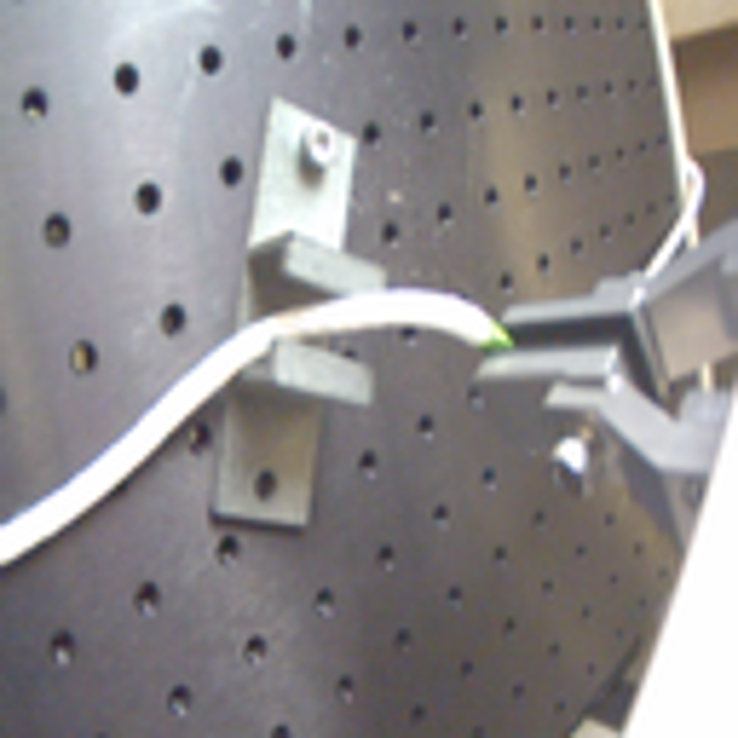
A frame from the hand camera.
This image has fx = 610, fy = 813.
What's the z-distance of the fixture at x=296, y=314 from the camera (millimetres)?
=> 145 millimetres, roughly.
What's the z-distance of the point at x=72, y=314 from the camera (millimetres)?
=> 134 millimetres, roughly.
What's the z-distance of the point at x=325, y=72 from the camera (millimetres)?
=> 175 millimetres, roughly.
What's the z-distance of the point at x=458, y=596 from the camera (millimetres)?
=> 215 millimetres, roughly.
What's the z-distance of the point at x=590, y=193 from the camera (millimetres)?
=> 258 millimetres, roughly.
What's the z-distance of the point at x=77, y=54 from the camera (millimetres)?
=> 131 millimetres, roughly.
